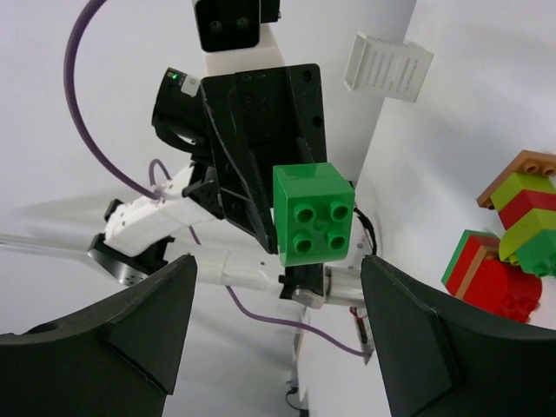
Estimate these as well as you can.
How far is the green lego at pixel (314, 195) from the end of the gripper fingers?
~33 mm
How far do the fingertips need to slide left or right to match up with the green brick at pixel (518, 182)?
Right by 191 mm
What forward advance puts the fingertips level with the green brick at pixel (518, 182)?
~113 mm
